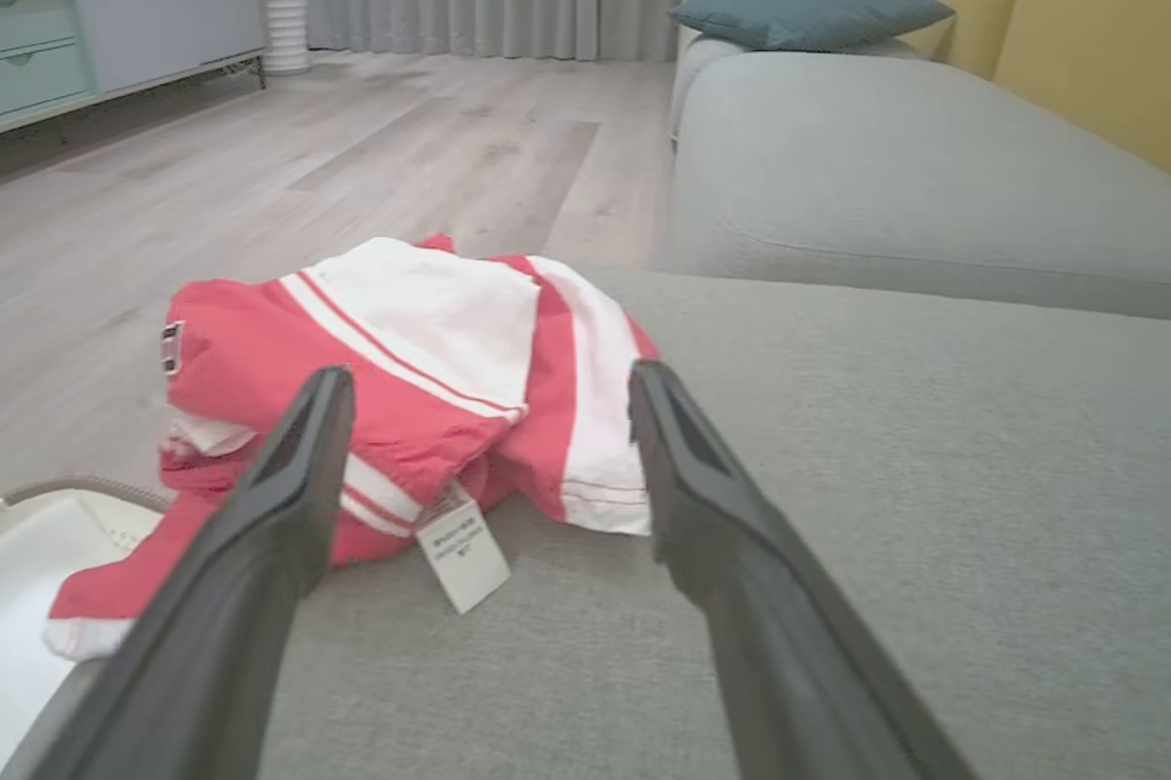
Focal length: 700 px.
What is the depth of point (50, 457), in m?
0.91
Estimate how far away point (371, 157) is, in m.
2.09
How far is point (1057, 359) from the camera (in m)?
0.38
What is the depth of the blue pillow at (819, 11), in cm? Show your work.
True size ≈ 65.2 cm
Edge pixels: (672, 11), (952, 11)
Apparent size = 952 - 672 = 280 px
Depth = focal length * true size / apparent size = 700 * 65.2 / 280 = 163.0 cm
